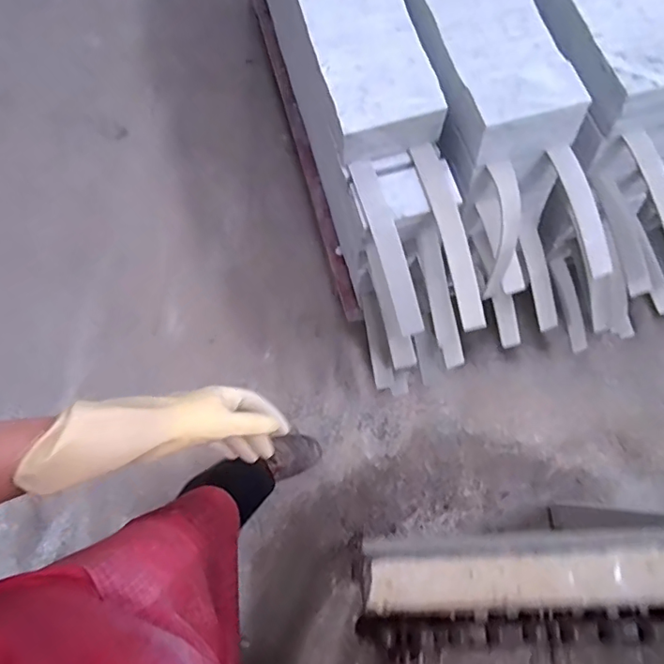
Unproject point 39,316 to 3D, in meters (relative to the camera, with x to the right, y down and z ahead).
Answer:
(-0.792, -0.042, 1.424)

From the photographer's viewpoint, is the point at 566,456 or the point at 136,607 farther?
the point at 566,456

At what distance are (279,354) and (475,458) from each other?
0.541 m

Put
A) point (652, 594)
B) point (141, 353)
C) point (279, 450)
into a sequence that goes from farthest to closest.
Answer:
point (141, 353) → point (279, 450) → point (652, 594)

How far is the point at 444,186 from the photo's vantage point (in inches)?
31.80

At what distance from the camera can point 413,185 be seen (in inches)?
31.99

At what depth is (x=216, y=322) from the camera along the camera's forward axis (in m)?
1.370

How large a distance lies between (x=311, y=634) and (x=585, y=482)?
0.719 metres

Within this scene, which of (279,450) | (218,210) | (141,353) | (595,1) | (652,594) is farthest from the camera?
(218,210)

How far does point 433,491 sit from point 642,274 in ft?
2.119

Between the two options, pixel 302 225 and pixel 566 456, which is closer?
pixel 566 456

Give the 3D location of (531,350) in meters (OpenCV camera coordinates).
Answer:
(0.495, 0.045, 1.304)

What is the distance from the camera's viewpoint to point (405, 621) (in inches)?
17.91

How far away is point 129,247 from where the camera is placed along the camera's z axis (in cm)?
154.2

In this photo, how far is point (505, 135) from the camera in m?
0.762

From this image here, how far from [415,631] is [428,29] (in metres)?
0.807

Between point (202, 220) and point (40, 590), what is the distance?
3.882 ft

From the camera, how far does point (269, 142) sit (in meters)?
1.482

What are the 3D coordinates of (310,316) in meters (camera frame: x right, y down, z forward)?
(-0.054, -0.039, 1.339)

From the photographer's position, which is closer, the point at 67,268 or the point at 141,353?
the point at 141,353

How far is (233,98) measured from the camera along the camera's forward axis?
1563mm

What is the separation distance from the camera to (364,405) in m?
1.266

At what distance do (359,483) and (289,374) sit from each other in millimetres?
314
